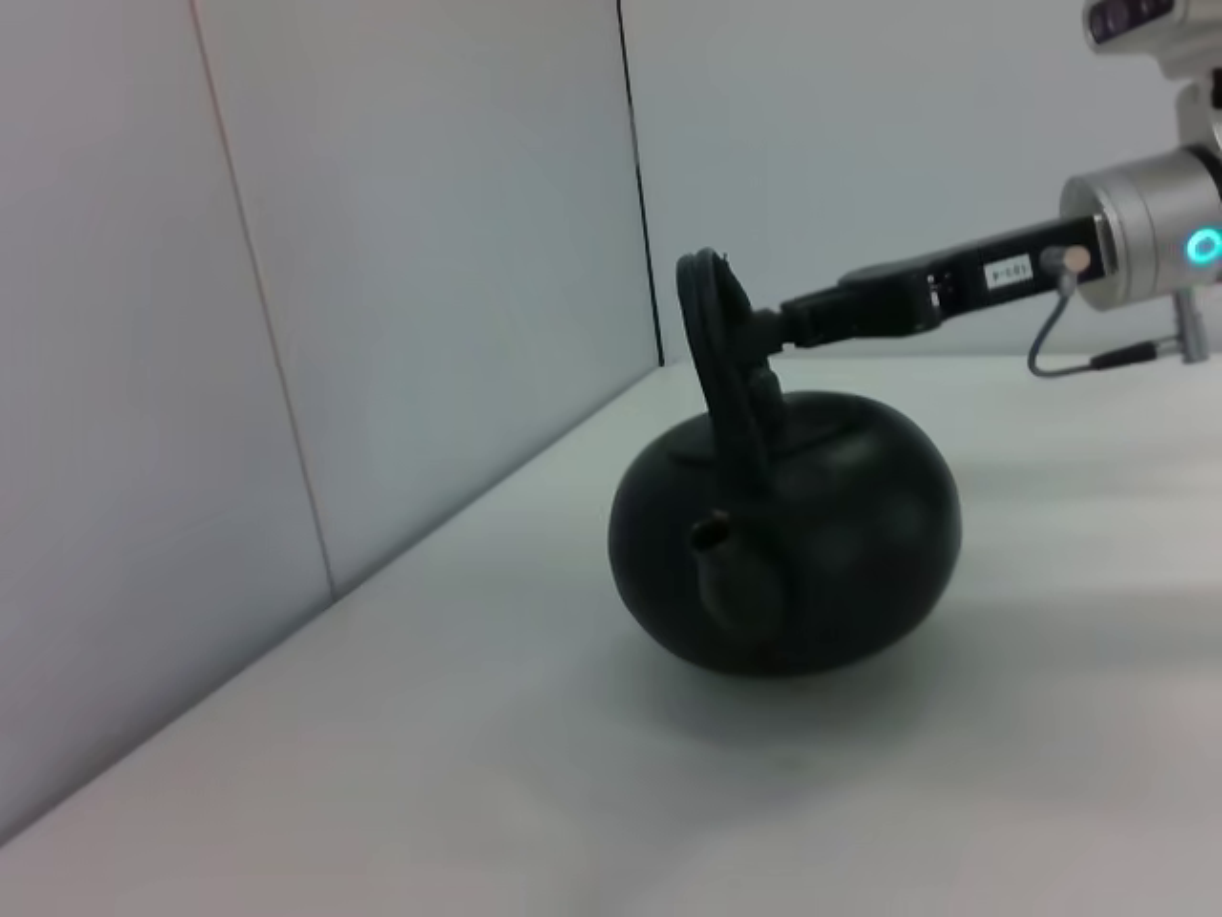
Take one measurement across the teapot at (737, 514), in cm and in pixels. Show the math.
Real span ~ 11.7 cm
Edge pixels: (642, 626), (841, 394)
Apparent span = sqrt((841 - 642)**2 + (626 - 394)**2) = 306 px
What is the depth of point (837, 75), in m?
0.791
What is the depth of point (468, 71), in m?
0.687
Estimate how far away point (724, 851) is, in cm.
37.5
